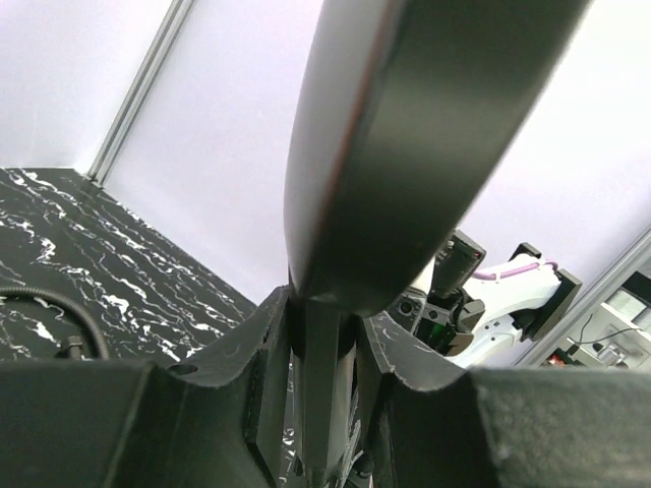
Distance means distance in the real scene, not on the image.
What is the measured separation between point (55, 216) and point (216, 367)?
76.8cm

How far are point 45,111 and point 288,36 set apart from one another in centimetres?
47.8

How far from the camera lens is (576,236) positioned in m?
0.769

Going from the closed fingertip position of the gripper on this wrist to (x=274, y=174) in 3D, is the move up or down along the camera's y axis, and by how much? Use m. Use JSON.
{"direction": "up", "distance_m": 0.177}

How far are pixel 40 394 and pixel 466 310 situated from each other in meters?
0.398

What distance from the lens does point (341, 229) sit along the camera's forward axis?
0.076 meters

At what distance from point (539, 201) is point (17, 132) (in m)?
0.976

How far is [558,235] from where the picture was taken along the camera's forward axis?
77.4 centimetres

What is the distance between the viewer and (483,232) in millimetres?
801

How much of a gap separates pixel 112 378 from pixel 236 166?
873mm

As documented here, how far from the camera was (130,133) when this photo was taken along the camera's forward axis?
0.899 meters

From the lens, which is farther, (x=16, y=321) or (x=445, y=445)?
(x=16, y=321)

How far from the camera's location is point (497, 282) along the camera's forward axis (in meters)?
0.466

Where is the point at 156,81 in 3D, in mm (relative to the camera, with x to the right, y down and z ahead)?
(-375, -365, 864)

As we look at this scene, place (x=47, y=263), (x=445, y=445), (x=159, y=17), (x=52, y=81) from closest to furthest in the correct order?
1. (x=445, y=445)
2. (x=47, y=263)
3. (x=52, y=81)
4. (x=159, y=17)

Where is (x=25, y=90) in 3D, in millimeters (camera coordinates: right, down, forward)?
(-508, -265, 662)

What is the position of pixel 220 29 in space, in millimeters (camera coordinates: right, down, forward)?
(-222, -453, 816)

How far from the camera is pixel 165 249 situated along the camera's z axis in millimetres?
816

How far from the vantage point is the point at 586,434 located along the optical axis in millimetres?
31

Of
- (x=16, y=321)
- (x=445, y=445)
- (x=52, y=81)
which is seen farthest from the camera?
(x=52, y=81)

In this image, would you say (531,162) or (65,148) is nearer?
(531,162)

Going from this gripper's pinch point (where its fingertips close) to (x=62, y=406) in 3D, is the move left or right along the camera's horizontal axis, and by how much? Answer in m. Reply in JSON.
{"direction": "left", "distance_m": 0.020}

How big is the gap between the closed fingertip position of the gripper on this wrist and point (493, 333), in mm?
482

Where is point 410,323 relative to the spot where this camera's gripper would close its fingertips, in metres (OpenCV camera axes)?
(0.057, 0.031, 0.111)

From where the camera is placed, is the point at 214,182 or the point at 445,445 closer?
the point at 445,445

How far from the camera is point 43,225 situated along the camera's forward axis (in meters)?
0.649

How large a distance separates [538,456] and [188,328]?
0.682m
